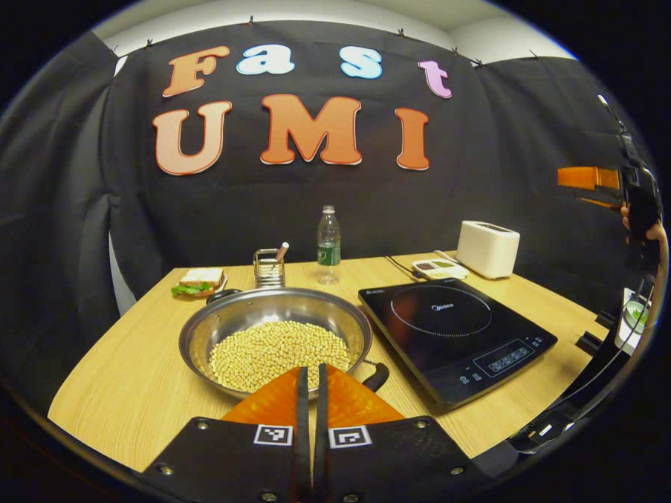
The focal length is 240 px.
the surface at (x=282, y=226) observed depth (millimetres) = 875
the surface at (x=143, y=131) observed depth (millimetres) = 593
the surface at (x=237, y=261) observed depth (millimetres) = 888
the surface at (x=358, y=421) observed depth (millimetres) = 79
the surface at (x=295, y=377) observed depth (millimetres) = 119
